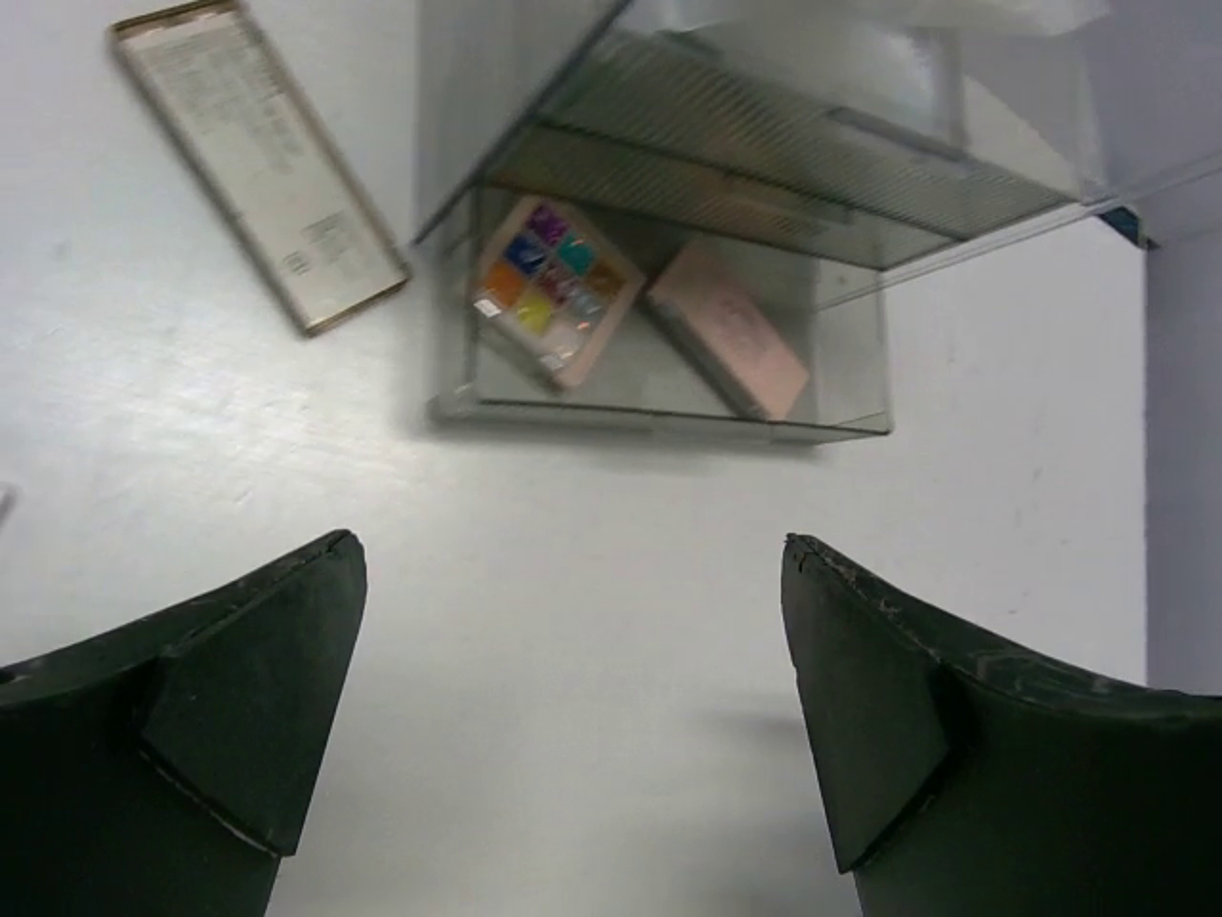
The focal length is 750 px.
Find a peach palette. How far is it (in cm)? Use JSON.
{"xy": [558, 287], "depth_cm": 34.9}
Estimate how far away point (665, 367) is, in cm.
39.4
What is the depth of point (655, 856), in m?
0.362
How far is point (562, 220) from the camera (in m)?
0.355
